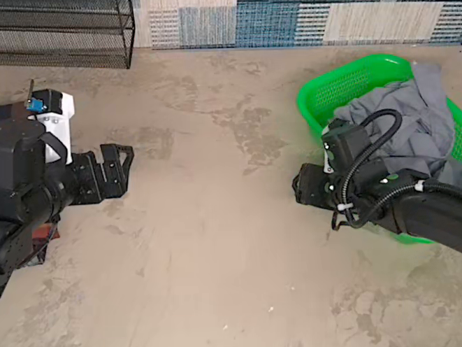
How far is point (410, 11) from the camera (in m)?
1.213
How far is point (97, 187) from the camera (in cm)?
63.9
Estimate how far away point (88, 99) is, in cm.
116.3
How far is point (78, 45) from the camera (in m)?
1.252
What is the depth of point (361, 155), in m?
0.732
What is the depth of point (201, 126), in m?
1.112
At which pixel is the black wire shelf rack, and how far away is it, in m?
(68, 3), 1.168 m
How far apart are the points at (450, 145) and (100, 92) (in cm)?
71.4
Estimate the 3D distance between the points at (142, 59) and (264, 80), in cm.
28.5
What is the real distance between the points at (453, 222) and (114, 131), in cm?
69.0
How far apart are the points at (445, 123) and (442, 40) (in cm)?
37.8
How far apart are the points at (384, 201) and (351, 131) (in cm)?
11.8
